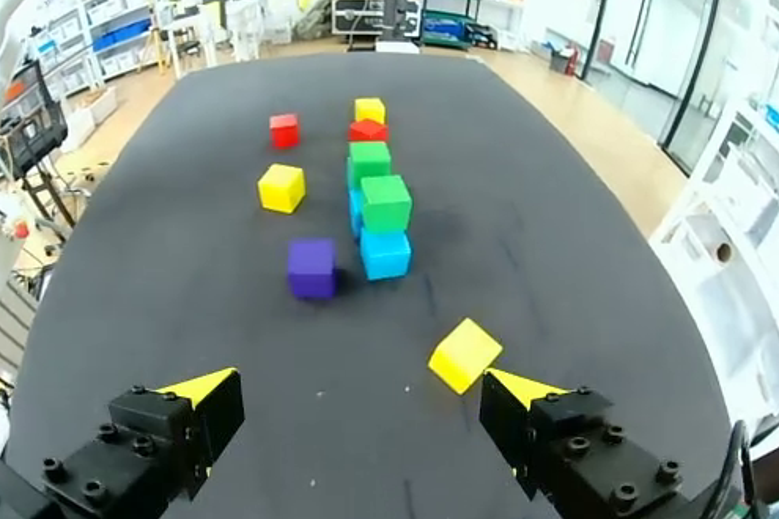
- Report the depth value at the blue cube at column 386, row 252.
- 232 millimetres.
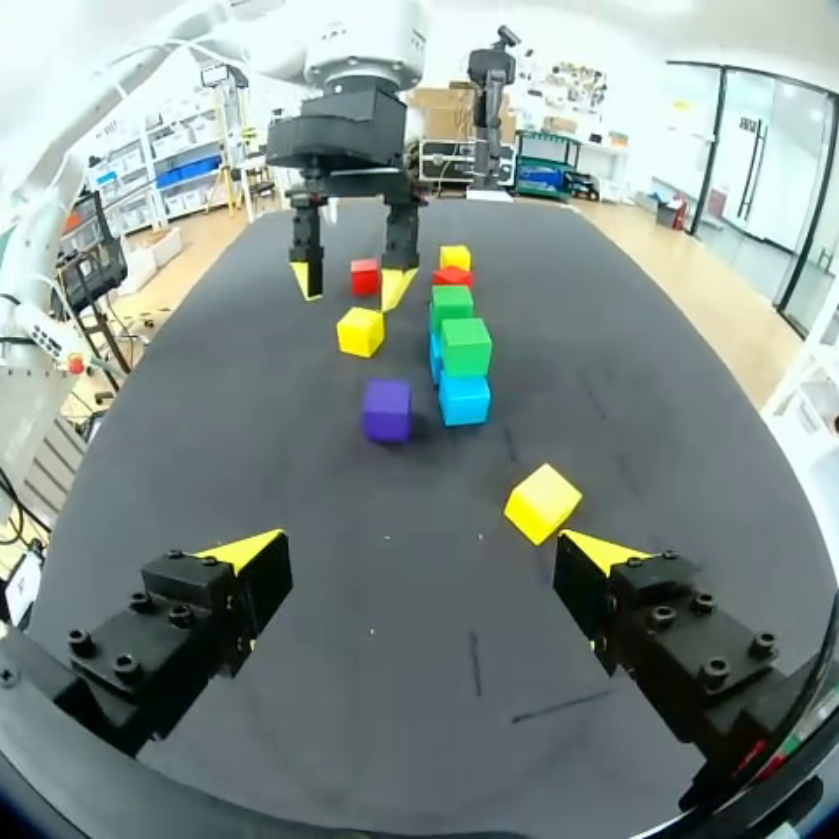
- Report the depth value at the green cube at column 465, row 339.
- 242 millimetres.
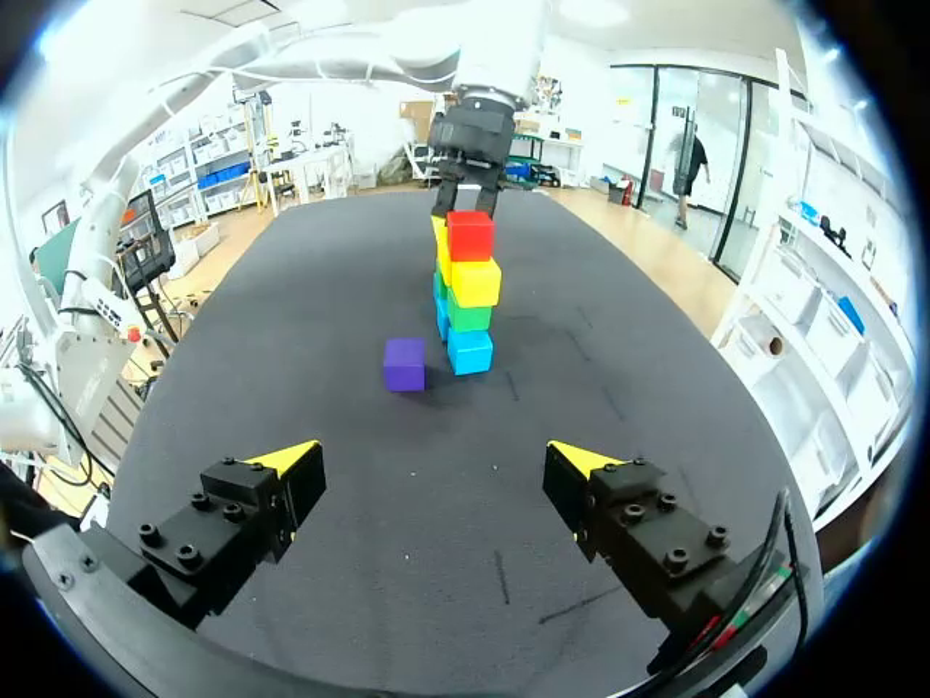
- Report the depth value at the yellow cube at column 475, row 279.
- 216 millimetres.
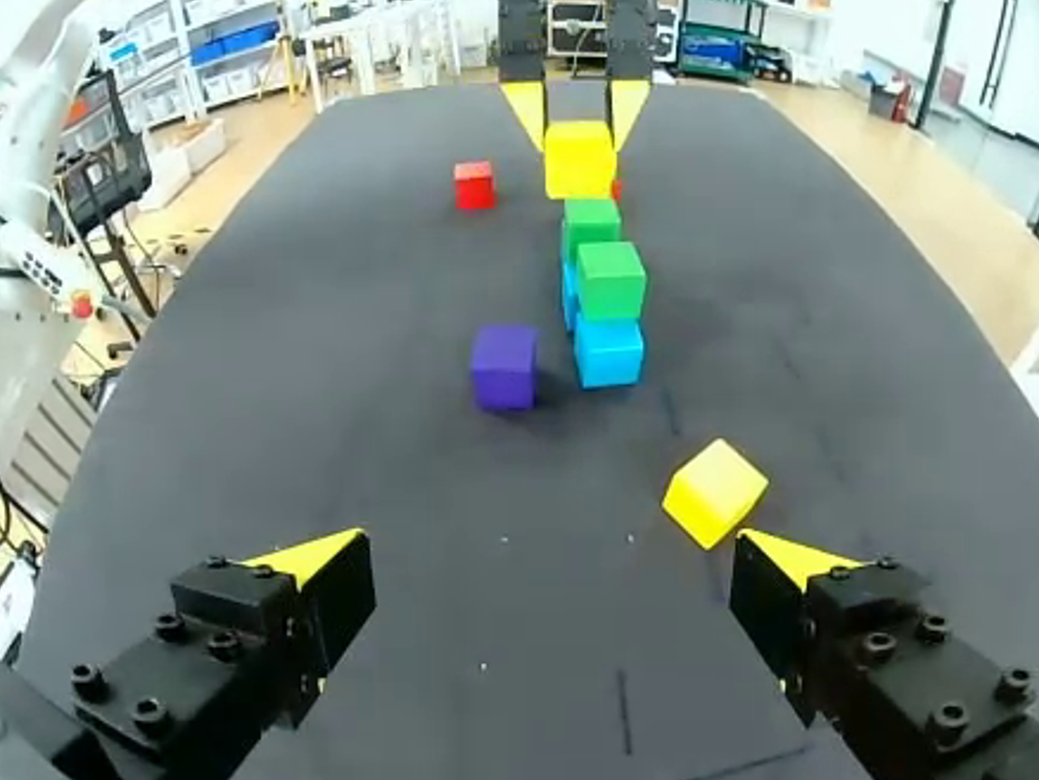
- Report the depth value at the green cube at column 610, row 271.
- 242 millimetres.
